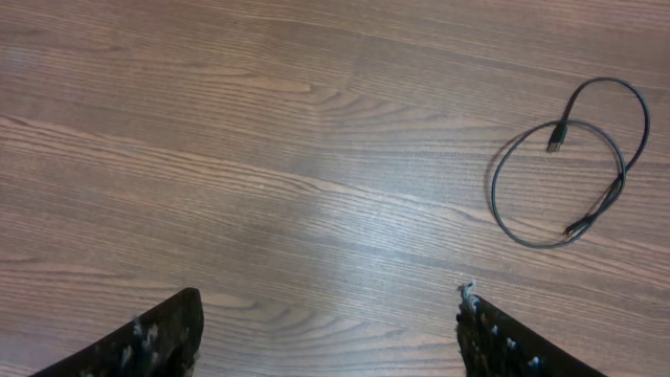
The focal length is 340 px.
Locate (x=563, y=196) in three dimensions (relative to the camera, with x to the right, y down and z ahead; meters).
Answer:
(0.302, 0.010, 0.448)

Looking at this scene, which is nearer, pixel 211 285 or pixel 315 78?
pixel 211 285

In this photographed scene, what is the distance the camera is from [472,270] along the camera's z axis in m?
0.429

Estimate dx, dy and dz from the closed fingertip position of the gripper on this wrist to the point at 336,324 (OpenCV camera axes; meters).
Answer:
(0.001, 0.131, 0.318)

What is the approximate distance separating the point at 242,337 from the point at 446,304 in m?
0.253

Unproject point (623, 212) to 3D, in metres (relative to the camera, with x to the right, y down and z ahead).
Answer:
(0.383, 0.030, 0.448)

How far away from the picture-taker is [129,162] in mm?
432

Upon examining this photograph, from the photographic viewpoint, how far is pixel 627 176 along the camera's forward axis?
17.95 inches

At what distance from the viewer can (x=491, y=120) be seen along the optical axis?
1.510ft

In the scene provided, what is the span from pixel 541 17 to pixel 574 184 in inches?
9.72

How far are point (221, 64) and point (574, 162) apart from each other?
0.495m

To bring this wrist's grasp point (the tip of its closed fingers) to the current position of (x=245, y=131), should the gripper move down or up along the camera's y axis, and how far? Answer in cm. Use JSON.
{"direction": "up", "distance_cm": 10.9}

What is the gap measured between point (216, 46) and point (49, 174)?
0.880 feet

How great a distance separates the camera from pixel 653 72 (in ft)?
1.578

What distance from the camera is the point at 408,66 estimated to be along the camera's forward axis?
467 mm

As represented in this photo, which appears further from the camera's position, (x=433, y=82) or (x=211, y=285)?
(x=433, y=82)

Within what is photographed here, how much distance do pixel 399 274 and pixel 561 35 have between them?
0.415 m

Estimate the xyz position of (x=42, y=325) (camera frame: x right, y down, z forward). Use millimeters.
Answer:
(-350, 162, 401)

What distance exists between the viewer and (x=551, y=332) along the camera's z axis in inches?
16.59

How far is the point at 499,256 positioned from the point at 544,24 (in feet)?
1.116

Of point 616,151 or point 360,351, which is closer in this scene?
point 360,351

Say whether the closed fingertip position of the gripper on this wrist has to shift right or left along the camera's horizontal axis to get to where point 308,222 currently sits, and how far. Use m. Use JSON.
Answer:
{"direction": "left", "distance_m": 0.034}

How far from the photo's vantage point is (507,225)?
439 millimetres

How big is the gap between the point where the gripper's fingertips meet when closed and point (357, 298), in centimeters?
34.0

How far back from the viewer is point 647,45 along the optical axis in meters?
0.487
